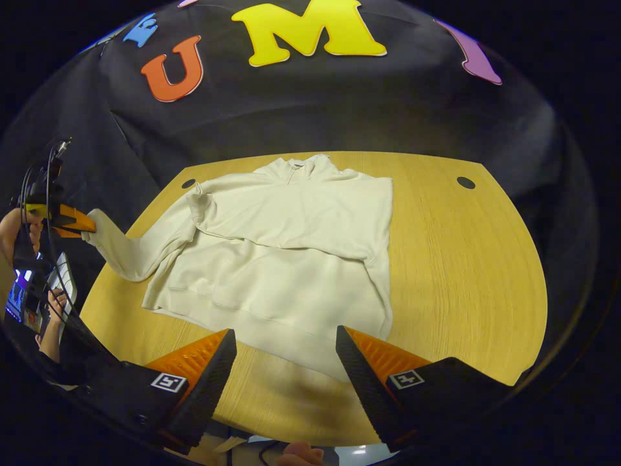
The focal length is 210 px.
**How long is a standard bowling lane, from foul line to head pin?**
60 feet (about 18.3 m)

**I'm checking: the point at (x=165, y=299) further than 0.2 m from the camera?**
Yes

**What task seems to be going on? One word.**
Folding

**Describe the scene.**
A cream hooded sweatshirt is spread out on a light wooden table, with black and orange gripper jaws in the foreground and another gripper holding a sleeve at the left. Behind the table hangs a dark cloth with large colourful letters on it. Part of a person's hands and a screen can be seen at the left edge.

**What's the depth of the cream hooded sweatshirt at (x=284, y=252) in this frame (m)? Roughly is fine.**
0.34

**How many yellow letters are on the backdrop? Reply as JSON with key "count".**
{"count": 1}

